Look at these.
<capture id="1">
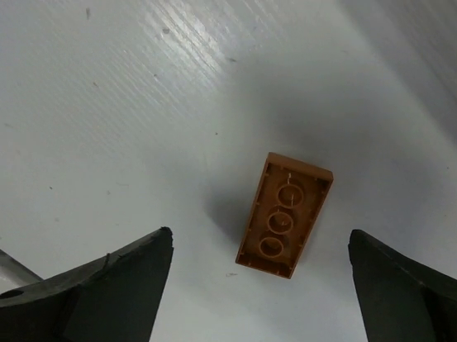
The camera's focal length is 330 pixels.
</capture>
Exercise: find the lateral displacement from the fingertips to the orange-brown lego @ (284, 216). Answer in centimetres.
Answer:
Right: 1.2 centimeters
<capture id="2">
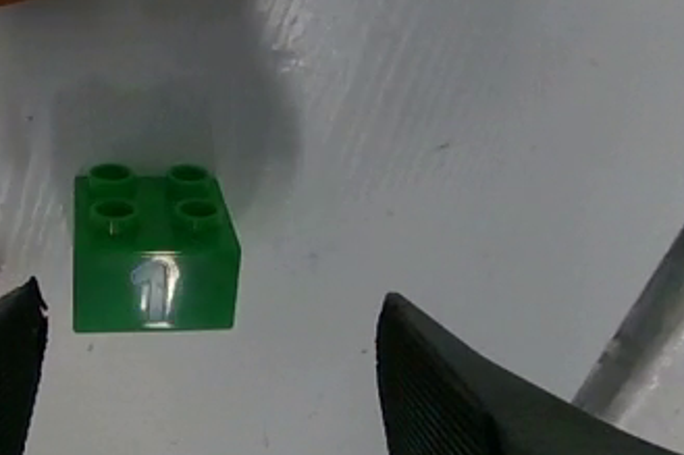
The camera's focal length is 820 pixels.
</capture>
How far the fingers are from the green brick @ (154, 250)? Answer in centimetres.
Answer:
1.5 centimeters
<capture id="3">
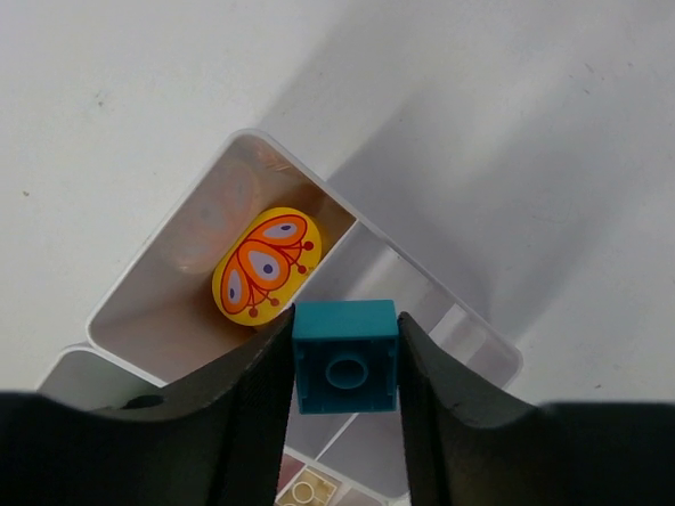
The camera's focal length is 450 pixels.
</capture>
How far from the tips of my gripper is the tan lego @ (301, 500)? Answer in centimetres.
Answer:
17.5 centimeters
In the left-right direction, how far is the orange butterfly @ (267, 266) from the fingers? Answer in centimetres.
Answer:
Left: 4.1 centimeters
